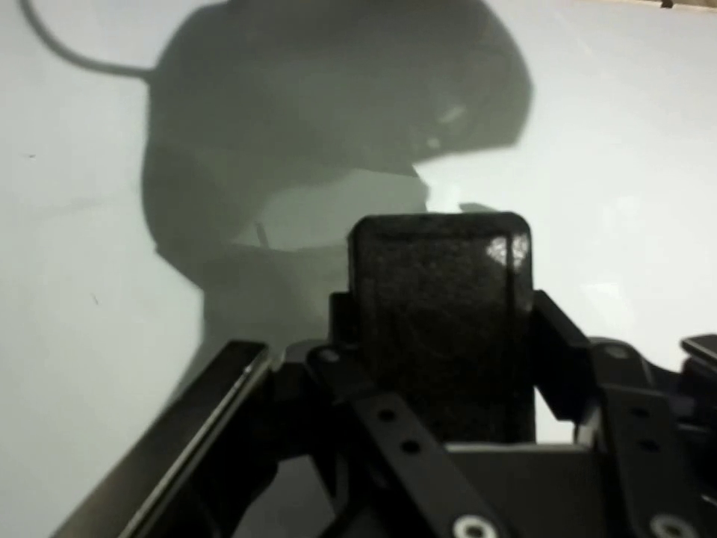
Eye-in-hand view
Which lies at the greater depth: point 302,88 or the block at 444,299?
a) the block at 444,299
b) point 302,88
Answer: b
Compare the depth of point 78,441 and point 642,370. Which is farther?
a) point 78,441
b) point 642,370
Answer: a
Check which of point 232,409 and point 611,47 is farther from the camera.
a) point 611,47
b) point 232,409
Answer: a
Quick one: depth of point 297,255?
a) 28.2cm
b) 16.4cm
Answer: a
